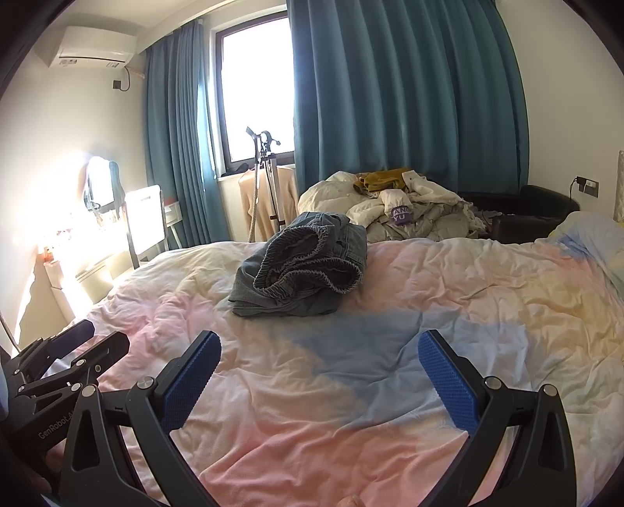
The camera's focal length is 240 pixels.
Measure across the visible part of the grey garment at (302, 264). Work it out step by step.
Real size ~ 24.8 cm
Endpoints: (242, 264), (365, 264)
Size in the image = 365 - 242 = 123 px
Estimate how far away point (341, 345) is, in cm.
34.9
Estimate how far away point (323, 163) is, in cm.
144.2
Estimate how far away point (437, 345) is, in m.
0.092
